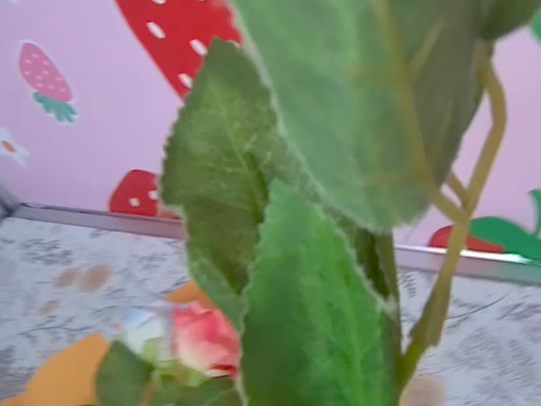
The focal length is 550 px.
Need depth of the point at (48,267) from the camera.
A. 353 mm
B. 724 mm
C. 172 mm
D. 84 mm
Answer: B
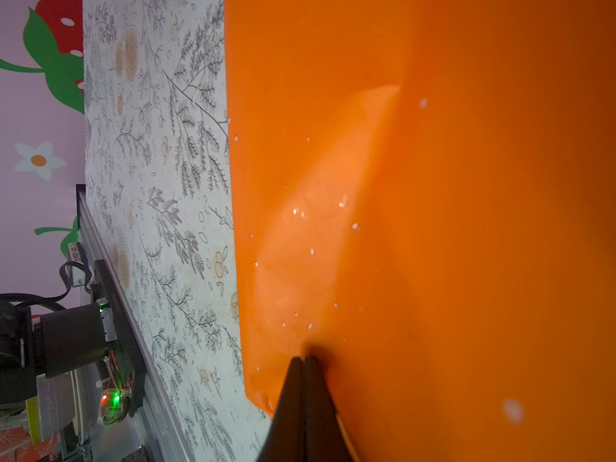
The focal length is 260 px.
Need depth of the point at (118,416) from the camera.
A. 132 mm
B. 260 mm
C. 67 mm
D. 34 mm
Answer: B
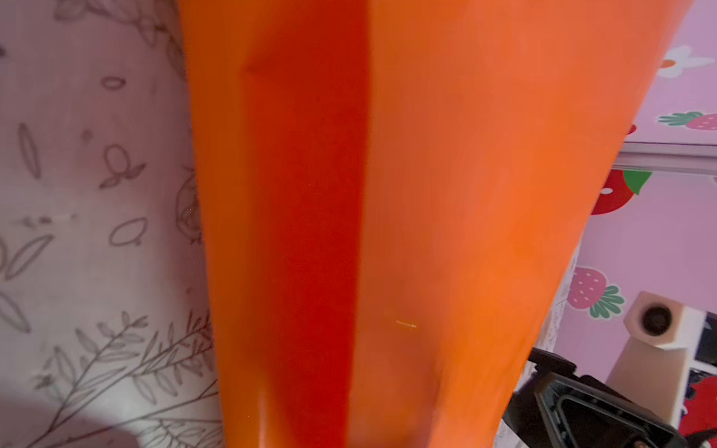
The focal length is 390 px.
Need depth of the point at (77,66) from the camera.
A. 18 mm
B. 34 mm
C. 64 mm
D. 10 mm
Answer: C
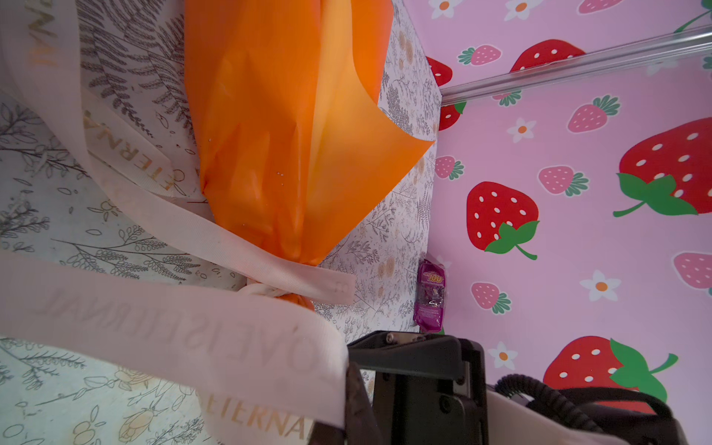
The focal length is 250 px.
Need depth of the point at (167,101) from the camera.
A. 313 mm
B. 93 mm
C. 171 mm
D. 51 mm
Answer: C
